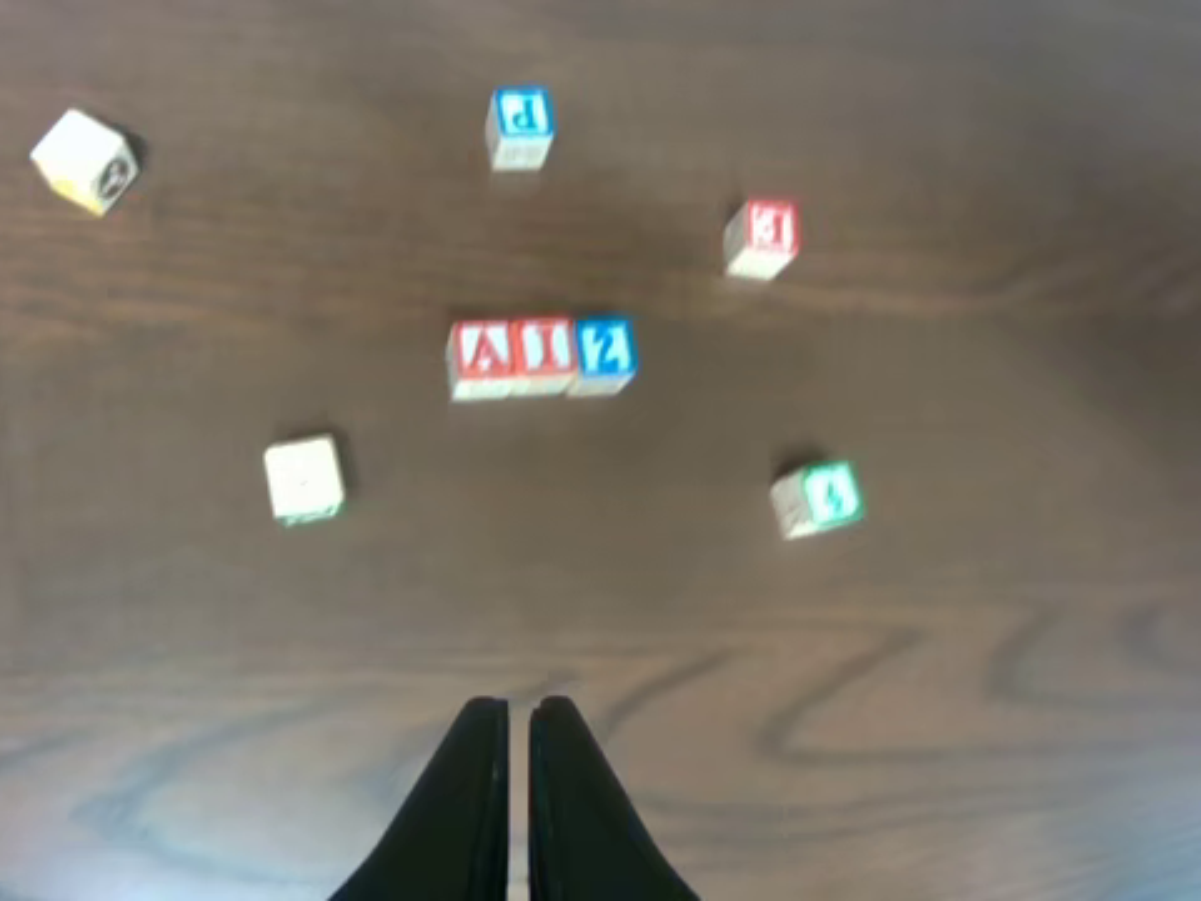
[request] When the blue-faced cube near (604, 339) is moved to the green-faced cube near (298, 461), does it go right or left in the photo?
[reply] left
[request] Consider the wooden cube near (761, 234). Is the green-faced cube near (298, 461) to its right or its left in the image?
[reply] left
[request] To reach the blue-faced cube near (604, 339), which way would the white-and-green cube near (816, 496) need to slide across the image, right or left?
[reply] left
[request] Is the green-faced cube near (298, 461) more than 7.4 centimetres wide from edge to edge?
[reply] no
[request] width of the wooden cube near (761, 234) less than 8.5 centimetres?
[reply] yes
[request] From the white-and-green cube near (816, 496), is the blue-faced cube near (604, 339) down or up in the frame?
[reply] up
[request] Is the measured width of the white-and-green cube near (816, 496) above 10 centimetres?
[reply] no
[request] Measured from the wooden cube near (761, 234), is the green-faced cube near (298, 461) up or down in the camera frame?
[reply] down
